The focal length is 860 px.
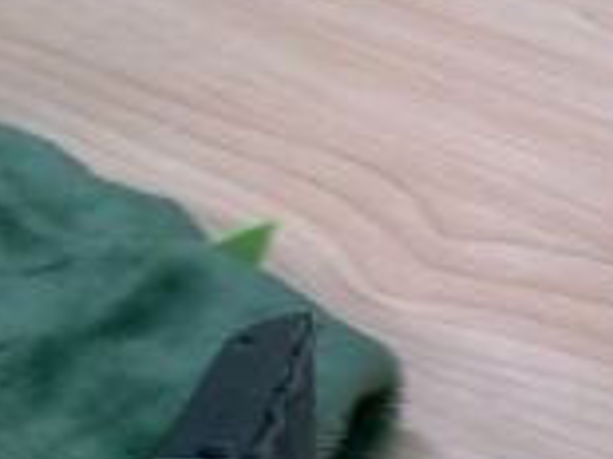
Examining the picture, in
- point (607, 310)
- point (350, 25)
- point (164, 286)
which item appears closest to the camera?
point (164, 286)

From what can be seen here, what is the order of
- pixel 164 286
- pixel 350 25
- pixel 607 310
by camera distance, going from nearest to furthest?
pixel 164 286 → pixel 607 310 → pixel 350 25

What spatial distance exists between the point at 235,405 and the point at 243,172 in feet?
0.638

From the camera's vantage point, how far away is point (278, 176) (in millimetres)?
267

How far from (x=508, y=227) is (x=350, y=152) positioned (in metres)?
0.061

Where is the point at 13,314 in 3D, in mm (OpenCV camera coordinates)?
(-55, 17, 171)

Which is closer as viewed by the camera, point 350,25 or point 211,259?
point 211,259

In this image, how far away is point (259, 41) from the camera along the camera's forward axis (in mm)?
325

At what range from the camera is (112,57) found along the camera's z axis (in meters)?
0.341

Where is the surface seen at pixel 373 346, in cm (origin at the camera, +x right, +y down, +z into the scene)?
(1.4, 2.4, 17.3)

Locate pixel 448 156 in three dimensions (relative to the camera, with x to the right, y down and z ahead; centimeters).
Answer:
(4.3, -2.1, 25.4)

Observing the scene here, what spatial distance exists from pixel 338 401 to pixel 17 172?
9.3cm

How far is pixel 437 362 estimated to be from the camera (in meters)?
0.202

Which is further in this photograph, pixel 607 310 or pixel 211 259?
pixel 607 310

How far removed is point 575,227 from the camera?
0.221 m

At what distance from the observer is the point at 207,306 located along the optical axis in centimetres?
16.4

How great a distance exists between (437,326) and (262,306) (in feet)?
0.204

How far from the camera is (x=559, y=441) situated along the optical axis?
17.8 cm

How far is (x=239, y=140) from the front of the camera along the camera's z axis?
0.933ft

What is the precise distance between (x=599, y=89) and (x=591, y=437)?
0.406 ft

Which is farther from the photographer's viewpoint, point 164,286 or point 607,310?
point 607,310

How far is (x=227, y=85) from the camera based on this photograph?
0.310 metres

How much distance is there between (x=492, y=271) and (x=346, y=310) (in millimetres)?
39
